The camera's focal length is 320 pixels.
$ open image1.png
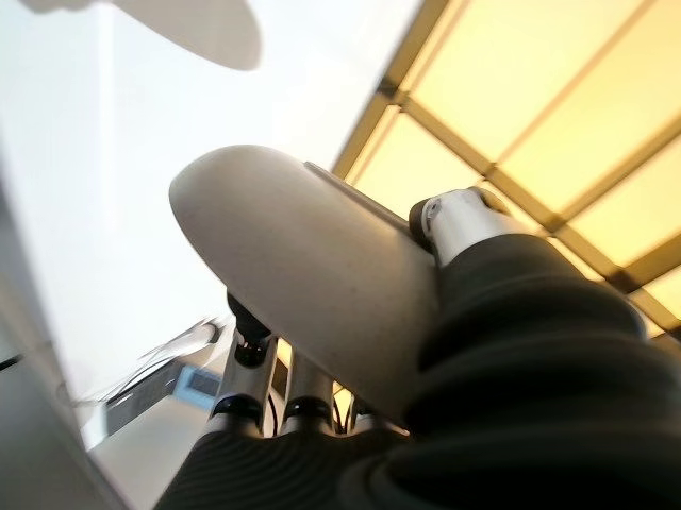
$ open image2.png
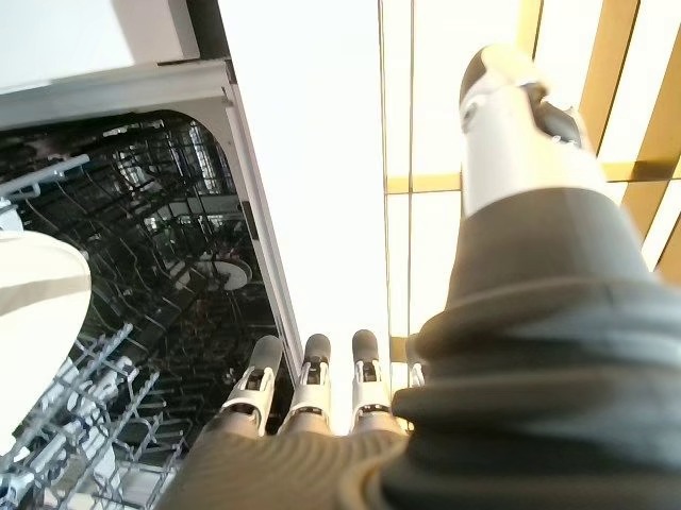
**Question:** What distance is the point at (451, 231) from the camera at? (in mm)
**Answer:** 706 mm

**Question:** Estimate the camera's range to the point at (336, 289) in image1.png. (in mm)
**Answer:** 80 mm

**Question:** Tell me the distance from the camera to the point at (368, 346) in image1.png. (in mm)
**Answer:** 76 mm

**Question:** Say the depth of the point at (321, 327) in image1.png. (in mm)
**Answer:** 77 mm

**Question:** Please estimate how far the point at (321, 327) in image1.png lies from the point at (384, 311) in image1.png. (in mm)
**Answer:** 16 mm

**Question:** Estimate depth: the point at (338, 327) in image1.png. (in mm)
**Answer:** 77 mm

